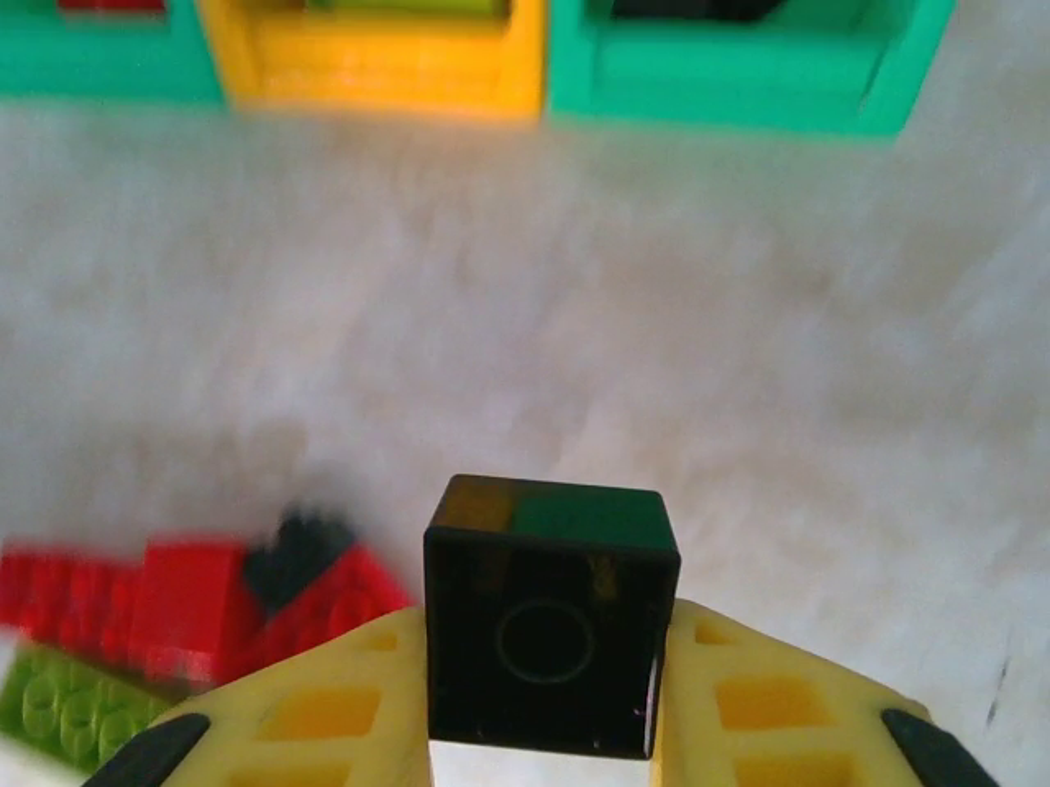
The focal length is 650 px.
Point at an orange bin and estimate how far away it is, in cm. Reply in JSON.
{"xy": [378, 74], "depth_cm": 23.0}
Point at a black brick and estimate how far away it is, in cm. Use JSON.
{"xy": [550, 610], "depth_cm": 7.7}
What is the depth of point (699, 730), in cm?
6.1
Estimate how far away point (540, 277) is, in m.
0.25
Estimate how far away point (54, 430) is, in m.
0.26
